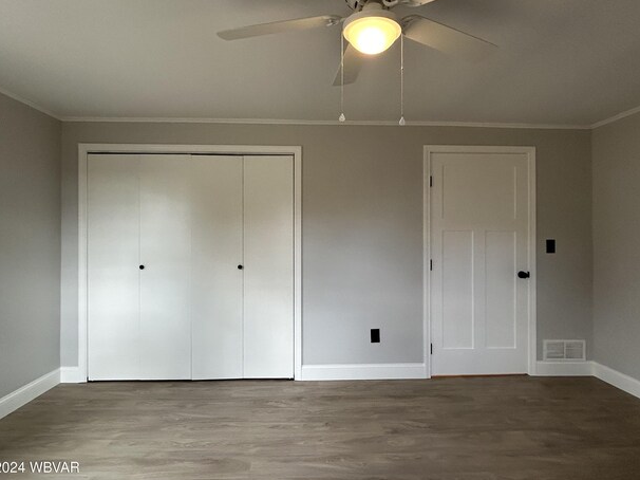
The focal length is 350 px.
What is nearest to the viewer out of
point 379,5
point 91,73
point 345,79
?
point 379,5

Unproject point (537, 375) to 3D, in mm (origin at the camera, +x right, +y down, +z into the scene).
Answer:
(1880, 1176, 3023)

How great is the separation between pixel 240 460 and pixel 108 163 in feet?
8.15

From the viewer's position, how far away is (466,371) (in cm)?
303

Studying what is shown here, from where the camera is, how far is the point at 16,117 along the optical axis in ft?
8.04

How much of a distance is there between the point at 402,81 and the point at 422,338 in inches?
80.5

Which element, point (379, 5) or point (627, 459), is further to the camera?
point (627, 459)

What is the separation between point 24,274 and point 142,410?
1.31m

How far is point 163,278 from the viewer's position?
291 cm

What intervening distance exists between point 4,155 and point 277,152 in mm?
1883

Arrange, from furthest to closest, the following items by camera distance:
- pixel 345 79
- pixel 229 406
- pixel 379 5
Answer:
1. pixel 229 406
2. pixel 345 79
3. pixel 379 5

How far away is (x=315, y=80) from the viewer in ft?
7.11

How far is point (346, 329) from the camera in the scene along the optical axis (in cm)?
298

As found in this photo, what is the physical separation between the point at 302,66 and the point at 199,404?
2397mm

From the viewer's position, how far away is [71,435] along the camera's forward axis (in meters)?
2.16

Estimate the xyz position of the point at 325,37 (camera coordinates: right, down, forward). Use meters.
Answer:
(0.03, -0.99, 1.69)

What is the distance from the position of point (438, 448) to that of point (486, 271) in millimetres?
1575

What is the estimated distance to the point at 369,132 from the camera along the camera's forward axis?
2.97 meters

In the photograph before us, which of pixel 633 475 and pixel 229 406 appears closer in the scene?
pixel 633 475

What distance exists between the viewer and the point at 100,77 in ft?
7.01

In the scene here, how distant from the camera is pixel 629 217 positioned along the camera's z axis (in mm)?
2708

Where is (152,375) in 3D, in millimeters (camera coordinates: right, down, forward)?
(-1410, 1143, 2938)

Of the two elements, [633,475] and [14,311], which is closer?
[633,475]
